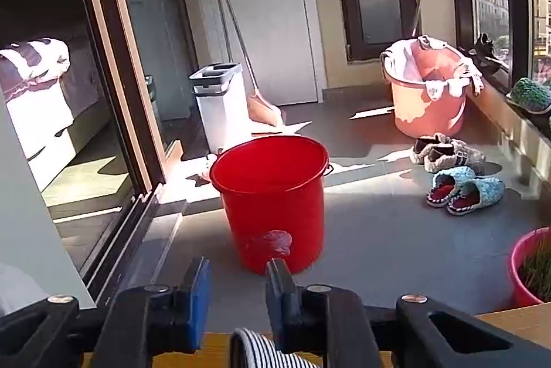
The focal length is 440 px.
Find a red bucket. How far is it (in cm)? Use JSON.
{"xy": [287, 226], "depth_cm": 116.1}
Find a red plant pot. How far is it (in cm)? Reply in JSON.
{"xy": [528, 245], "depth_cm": 98.6}
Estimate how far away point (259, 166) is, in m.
1.33
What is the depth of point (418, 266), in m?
1.18
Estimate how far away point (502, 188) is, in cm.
134.7
